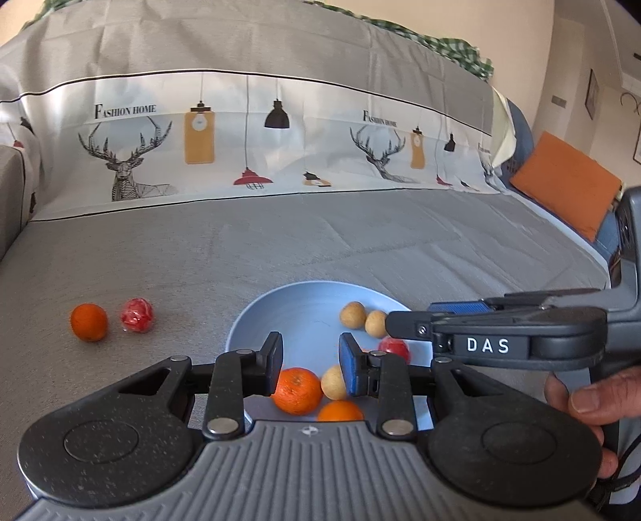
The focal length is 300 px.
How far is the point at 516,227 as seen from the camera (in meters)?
0.705

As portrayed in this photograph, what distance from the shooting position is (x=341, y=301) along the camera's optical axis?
0.314 meters

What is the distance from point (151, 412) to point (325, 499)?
0.046m

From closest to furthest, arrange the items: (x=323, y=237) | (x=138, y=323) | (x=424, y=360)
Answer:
(x=138, y=323), (x=424, y=360), (x=323, y=237)

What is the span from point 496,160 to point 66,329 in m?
1.423

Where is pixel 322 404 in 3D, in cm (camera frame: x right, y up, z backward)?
(0.7, -10.4, -21.2)

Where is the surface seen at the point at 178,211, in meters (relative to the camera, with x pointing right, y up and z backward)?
(-0.211, 0.089, -0.431)

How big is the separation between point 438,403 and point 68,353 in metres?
0.283

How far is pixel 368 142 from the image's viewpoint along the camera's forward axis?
71.3cm

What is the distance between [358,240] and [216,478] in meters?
0.426

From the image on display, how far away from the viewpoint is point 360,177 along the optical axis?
67.4 cm

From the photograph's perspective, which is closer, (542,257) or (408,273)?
(408,273)

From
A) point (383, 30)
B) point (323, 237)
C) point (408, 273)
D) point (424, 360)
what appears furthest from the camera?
point (383, 30)

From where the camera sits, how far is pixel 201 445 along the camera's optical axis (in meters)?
0.054

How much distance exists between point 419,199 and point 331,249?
360mm

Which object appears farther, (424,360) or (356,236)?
(356,236)

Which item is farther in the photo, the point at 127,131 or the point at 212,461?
the point at 127,131

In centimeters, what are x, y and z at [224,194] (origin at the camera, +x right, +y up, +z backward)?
(-15.6, 13.0, -50.3)

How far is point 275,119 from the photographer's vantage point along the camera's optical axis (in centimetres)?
57.7

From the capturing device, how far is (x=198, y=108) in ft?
1.623

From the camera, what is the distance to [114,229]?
1.175ft

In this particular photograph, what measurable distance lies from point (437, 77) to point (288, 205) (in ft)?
2.317

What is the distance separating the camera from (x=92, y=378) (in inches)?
7.30
